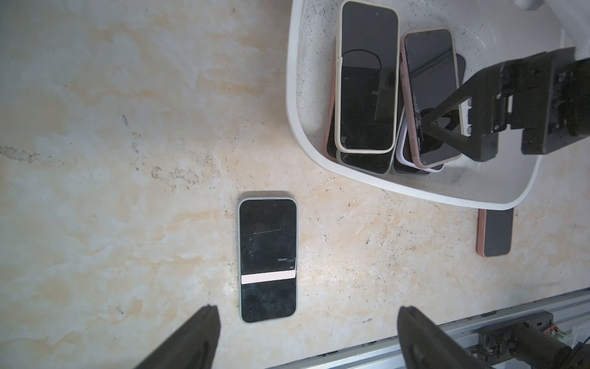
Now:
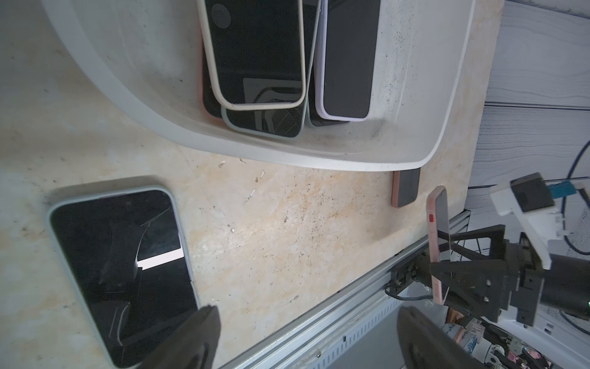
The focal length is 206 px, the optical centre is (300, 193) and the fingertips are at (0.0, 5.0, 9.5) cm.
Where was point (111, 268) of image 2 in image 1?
[256, 245]
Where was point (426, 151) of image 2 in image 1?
[512, 195]
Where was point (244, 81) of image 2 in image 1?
[354, 135]
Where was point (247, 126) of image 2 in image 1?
[351, 163]
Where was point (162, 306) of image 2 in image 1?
[275, 284]
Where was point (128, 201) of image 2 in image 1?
[275, 204]
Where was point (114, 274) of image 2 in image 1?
[257, 250]
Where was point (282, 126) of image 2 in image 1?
[375, 165]
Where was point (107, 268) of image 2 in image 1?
[255, 244]
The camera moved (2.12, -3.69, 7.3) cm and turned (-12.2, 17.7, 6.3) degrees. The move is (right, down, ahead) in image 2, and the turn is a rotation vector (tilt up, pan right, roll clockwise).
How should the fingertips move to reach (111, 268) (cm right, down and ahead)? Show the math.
In image 1: (256, 245)
Lens distortion: small
Without the rotation = (256, 245) rotated by (12.2, -17.7, -6.3) degrees = (190, 212)
Disparity in x = 190 - 111 = 79 px
Pixels from centre = 190 - 300 = -110 px
Depth = (focal length × move right - pixels from centre × move ahead) / disparity = (206 × 2.12 - (-110) × 7.3) / 79 = (436.72 - (-803)) / 79 = 1239.72 / 79 = 15.7 cm
Right of the camera ≈ -14.5 cm
Down from the camera ≈ 5.4 cm
From the fingertips = (right, down, depth) - fingertips = (-14.5, 5.4, 15.7) - (0.0, 5.0, 9.5) = (-14.5, 0.4, 6.2) cm
Between the fingers? no
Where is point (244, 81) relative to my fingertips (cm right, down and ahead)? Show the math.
In image 1: (354, 135)
Lens distortion: small
Without the rotation = (354, 135) rotated by (12.2, -17.7, -6.3) degrees = (281, 84)
Disparity in x = 281 - 244 = 37 px
Pixels from centre = 281 - 300 = -19 px
Depth = (focal length × move right - pixels from centre × move ahead) / disparity = (206 × 2.12 - (-19) × 7.3) / 37 = (436.72 - (-138.7)) / 37 = 575.42 / 37 = 15.6 cm
Right of the camera ≈ -4.3 cm
Down from the camera ≈ -8.0 cm
From the fingertips = (right, down, depth) - fingertips = (-4.3, -8.0, 15.6) - (0.0, 5.0, 9.5) = (-4.3, -13.0, 6.1) cm
Between the fingers? no
